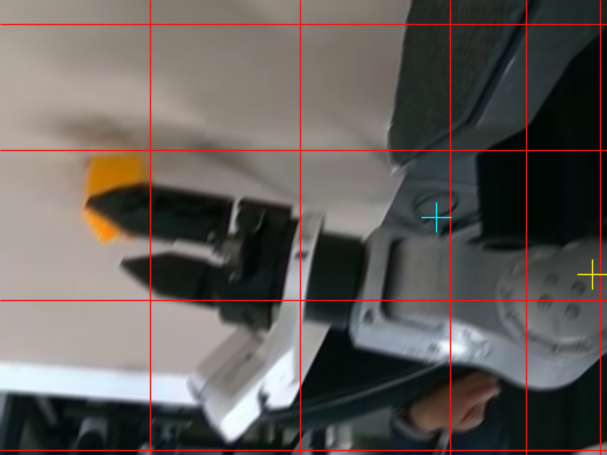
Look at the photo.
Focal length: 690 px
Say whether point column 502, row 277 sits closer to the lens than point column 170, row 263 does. Yep
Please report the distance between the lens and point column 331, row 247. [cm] 34.8
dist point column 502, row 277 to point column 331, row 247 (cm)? 8.0
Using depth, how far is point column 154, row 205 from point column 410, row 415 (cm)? 99.4
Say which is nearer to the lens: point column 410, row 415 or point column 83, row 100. point column 83, row 100
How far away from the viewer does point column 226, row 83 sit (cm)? 33.8
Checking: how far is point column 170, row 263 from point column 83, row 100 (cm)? 10.9
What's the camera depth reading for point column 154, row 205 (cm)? 34.5
